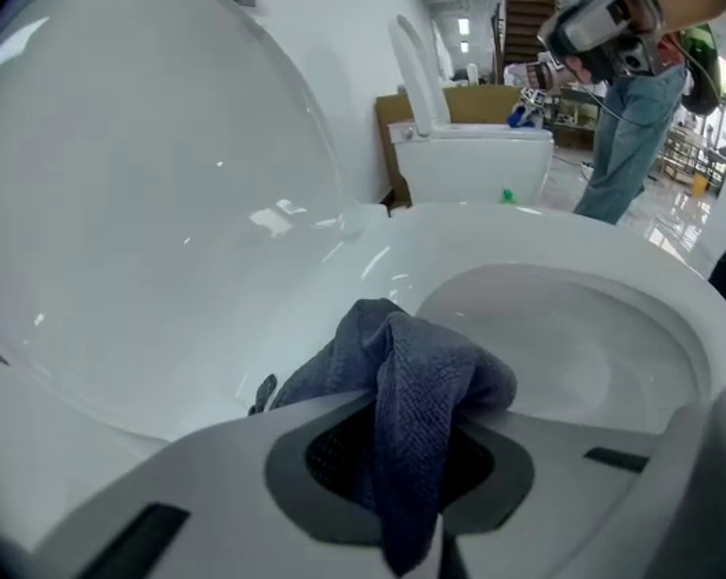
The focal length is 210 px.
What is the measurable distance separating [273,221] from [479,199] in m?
0.872

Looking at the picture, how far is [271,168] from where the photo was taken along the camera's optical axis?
18.2 centimetres

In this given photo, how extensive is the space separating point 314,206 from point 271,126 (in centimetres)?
9.7

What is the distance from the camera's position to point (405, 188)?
4.134ft

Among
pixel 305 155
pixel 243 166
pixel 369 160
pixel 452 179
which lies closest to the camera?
pixel 243 166

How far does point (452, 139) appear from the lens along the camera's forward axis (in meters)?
0.646

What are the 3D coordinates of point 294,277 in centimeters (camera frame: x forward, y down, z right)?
(20.4, -1.2, -6.7)

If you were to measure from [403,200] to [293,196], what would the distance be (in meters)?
1.279

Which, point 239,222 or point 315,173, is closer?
point 239,222

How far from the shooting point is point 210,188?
0.141 metres

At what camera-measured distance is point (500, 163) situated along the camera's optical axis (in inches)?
24.40

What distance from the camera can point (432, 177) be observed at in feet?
2.610

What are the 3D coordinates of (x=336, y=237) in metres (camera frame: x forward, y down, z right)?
(0.243, -0.061, -0.032)

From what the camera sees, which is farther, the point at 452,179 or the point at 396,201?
the point at 396,201

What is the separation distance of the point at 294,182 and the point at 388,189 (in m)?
1.208

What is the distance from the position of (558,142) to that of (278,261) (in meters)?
3.966

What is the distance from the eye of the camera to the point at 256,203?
0.568 ft

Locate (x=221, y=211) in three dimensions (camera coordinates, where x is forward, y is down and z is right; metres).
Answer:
(0.149, -0.061, -0.114)

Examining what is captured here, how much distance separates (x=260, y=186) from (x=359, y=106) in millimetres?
1053

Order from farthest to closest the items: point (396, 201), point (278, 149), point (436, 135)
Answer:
point (396, 201), point (436, 135), point (278, 149)

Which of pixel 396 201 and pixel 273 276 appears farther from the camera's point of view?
pixel 396 201

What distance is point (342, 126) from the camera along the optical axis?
2.512 feet

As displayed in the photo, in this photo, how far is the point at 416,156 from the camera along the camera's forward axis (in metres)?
0.760
